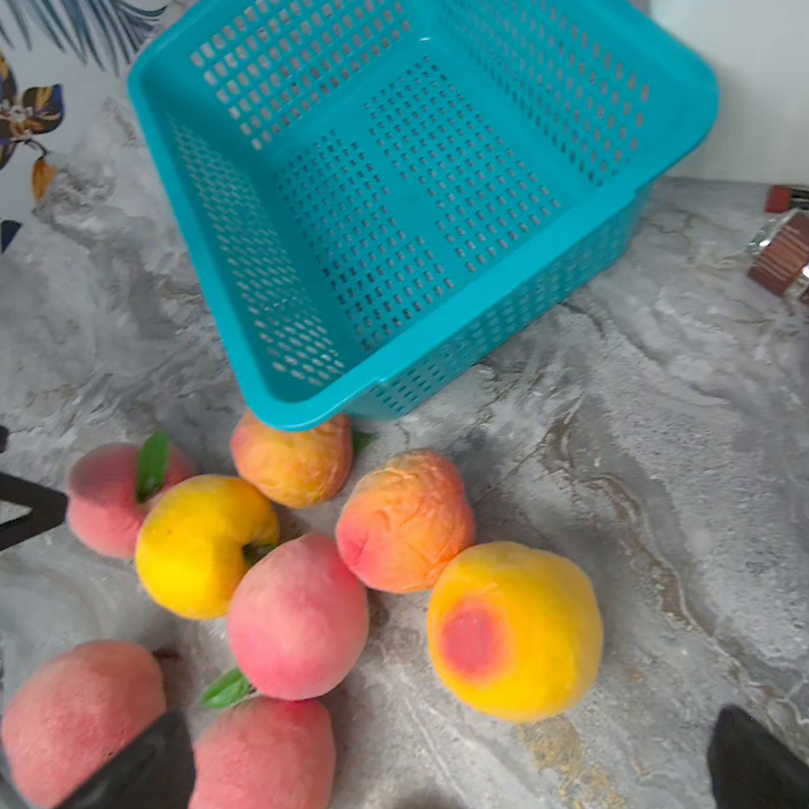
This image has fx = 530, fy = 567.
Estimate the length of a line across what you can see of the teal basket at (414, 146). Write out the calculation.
True span: about 28.0 cm
Edges: (188, 245), (694, 55)
Span in pixels = sqrt((694 - 188)^2 + (245 - 55)^2) = 540 px
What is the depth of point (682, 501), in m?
0.28
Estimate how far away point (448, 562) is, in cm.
26.8
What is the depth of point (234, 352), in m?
0.27
